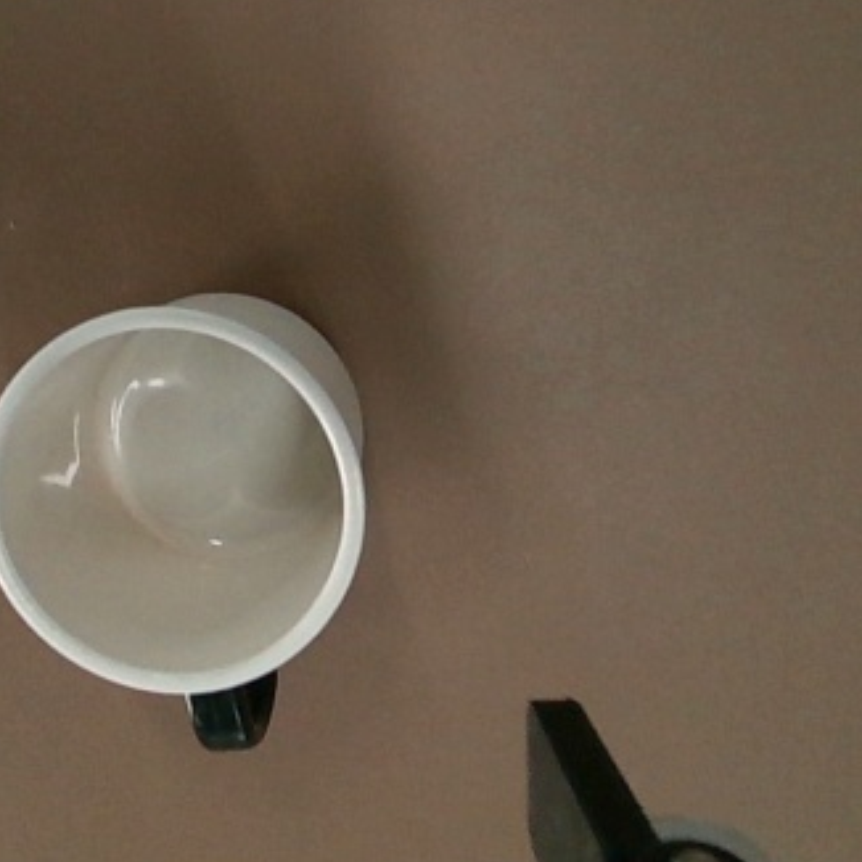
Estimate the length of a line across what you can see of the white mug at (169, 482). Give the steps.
Actual size ≈ 9.6 cm
Endpoints: (6, 386), (347, 588)
Apparent size = √((347 − 6)² + (588 − 386)²) = 396 px
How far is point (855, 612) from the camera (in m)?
0.315
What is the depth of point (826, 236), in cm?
30.1
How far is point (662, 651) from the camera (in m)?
0.323
